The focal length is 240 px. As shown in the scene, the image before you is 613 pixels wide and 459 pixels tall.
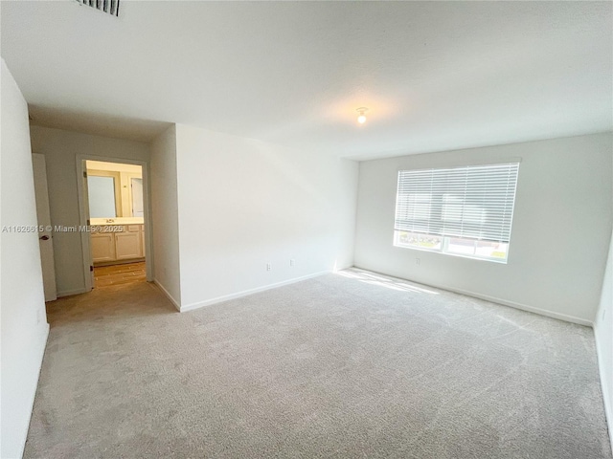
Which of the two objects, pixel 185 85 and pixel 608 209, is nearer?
pixel 185 85

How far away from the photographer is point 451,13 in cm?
117

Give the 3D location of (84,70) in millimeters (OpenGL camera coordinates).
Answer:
(-1609, 1157, -1758)

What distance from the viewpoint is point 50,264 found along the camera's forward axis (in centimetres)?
337

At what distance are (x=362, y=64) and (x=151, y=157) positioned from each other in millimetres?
3752

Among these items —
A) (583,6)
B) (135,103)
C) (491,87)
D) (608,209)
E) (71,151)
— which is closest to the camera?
(583,6)

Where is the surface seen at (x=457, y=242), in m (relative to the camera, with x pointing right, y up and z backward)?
(2.58, -0.22, -4.14)

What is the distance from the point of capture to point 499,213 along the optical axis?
3648 millimetres

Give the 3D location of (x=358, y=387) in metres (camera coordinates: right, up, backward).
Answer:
(0.42, -1.27, -1.95)

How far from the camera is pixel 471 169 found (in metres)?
3.90

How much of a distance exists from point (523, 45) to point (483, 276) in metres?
3.42

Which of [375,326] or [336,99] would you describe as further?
[375,326]

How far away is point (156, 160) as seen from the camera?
3738 mm

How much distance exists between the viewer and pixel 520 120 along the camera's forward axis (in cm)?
257

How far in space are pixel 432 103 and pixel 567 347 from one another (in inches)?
115

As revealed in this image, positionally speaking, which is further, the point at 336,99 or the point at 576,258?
the point at 576,258

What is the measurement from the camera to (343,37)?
136 centimetres

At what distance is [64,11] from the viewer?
1210mm

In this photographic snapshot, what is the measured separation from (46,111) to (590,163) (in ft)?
20.7

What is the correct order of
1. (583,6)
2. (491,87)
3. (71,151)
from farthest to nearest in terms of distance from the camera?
(71,151)
(491,87)
(583,6)

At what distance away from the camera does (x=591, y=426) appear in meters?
1.65

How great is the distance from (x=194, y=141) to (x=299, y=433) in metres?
3.21

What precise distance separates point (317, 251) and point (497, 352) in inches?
121
